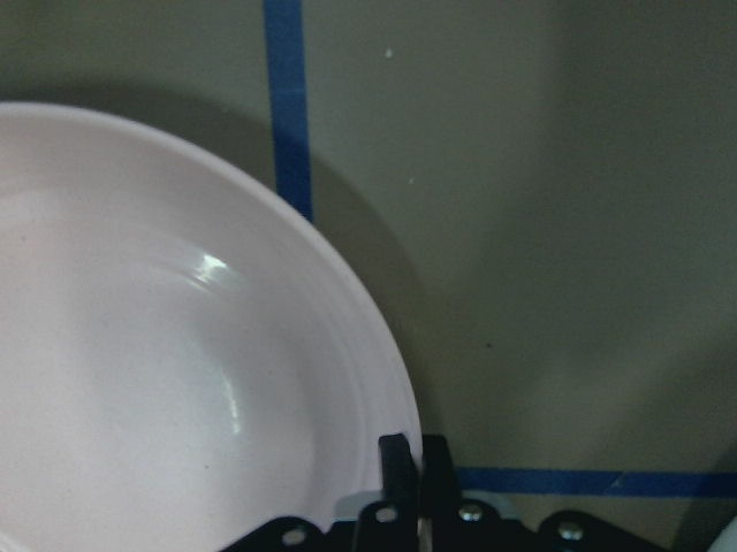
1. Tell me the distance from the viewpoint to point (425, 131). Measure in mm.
Estimated at 144 mm.
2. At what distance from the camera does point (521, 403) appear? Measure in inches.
I'd say 6.6 in.
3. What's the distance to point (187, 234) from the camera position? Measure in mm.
154 mm or so.
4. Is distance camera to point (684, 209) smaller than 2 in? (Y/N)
N.
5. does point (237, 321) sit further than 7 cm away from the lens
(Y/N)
Y.
